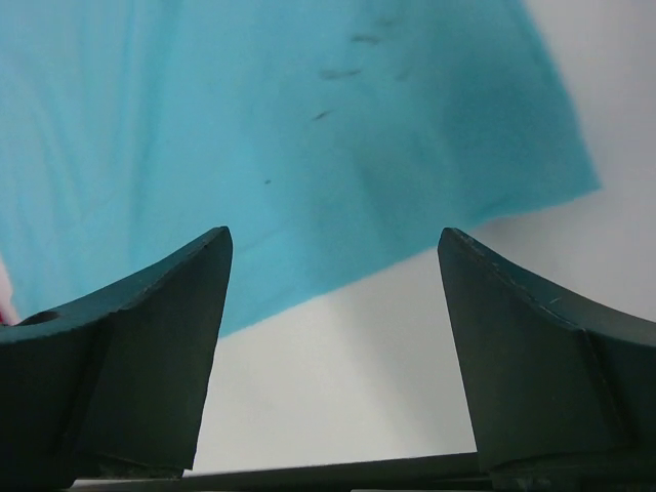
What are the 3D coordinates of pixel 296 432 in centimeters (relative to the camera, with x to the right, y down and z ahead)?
(-2.6, 15.0, 29.9)

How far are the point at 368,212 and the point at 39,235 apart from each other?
0.425 metres

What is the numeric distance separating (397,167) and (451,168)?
3.2cm

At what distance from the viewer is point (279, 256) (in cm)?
28.9

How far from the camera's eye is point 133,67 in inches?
13.54

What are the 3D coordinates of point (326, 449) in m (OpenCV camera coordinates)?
(-0.003, 0.157, 0.286)

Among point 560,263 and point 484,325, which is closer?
point 484,325

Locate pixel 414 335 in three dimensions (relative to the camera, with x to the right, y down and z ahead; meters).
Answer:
(0.052, 0.060, 0.243)

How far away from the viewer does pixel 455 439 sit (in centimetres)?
23.6

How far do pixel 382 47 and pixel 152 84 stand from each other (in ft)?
0.694

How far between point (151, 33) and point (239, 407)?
1.062 feet

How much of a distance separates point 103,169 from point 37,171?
12.8cm

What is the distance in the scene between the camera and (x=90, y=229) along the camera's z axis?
404 millimetres

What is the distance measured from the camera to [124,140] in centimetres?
36.3

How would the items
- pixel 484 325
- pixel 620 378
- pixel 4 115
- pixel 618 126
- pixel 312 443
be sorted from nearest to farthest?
pixel 620 378, pixel 484 325, pixel 618 126, pixel 312 443, pixel 4 115

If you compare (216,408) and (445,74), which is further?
(216,408)

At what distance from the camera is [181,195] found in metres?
0.333

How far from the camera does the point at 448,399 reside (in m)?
0.236

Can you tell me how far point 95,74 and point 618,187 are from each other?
1.406 feet

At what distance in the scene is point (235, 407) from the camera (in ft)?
1.082

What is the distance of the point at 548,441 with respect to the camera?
7.1 cm

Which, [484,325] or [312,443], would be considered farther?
[312,443]

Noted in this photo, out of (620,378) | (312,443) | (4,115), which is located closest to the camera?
(620,378)
